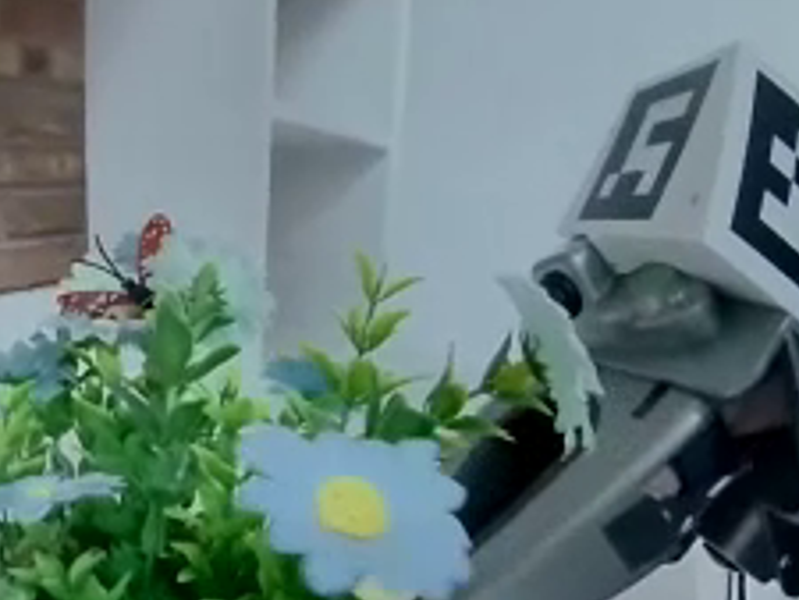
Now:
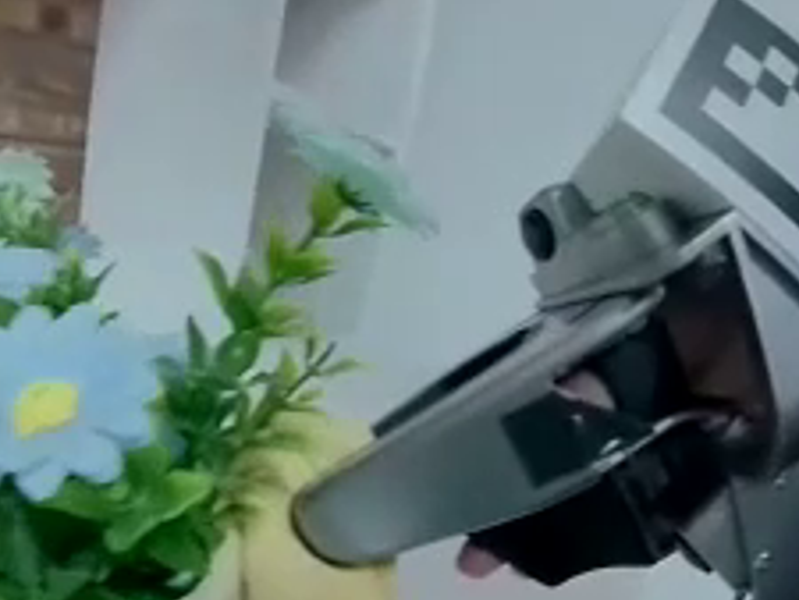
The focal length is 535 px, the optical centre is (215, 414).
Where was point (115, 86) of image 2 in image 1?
[108, 122]
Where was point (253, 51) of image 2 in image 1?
[248, 72]
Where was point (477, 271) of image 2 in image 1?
[487, 258]
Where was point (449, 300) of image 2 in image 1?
[462, 290]
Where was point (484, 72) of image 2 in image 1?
[468, 61]
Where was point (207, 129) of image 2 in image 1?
[211, 156]
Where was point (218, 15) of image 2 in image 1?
[206, 41]
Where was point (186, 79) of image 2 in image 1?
[182, 108]
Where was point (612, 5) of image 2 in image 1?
out of view
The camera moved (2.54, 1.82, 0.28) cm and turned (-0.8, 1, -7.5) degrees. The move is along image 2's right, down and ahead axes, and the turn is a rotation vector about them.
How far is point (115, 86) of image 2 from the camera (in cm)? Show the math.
Same point in image 1: (108, 122)
Lens distortion: too large to triangulate
Estimated depth ≈ 50.1 cm
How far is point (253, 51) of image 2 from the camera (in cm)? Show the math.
Same point in image 1: (248, 72)
Lens distortion: too large to triangulate
Estimated depth ≈ 39.2 cm
